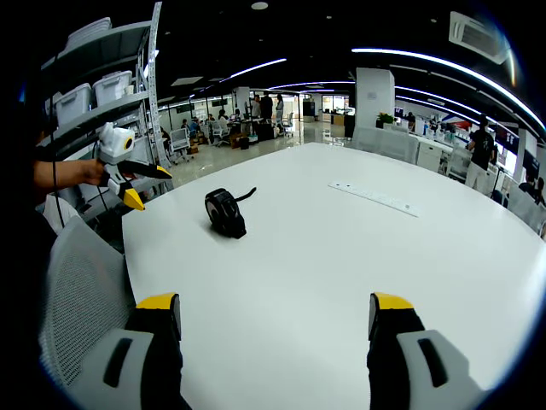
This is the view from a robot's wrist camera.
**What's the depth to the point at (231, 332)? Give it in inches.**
7.5 inches

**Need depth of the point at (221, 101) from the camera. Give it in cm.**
515.8 centimeters

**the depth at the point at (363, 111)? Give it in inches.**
165.5 inches

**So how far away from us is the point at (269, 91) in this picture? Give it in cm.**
522.6 centimeters

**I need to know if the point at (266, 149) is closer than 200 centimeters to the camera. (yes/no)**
No

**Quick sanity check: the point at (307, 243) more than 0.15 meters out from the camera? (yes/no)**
Yes

